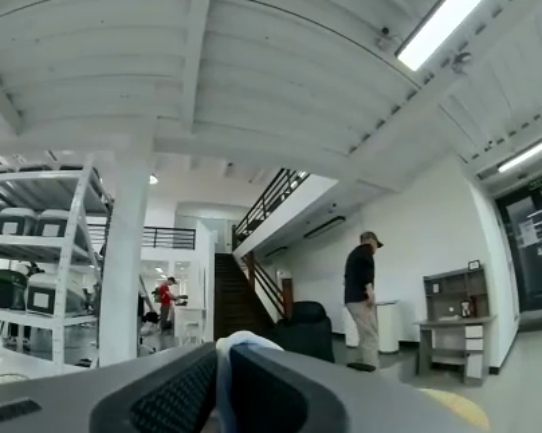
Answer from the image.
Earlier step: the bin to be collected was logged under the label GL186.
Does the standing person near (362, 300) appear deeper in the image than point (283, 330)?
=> Yes
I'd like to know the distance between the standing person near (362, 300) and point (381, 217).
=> 2.16 metres
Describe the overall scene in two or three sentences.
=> This is a large indoor space with white walls, a high white ceiling and a dark staircase leading to an upper level with railings. A rack of bins stands on the left, and a desk with shelves is against the wall on the right. A person in a dark top and cap is on the right side, and someone in red is farther back.
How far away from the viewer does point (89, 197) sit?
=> 1.07 metres
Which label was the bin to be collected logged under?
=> GL186
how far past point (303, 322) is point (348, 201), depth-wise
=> 2.49 metres
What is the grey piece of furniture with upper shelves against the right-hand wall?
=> A desk with shelves
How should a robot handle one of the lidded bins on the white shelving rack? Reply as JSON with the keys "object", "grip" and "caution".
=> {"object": "lidded bin", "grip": "hold it firmly from both sides and keep it level", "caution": "check that the lid is secure and the weight is manageable before lifting"}
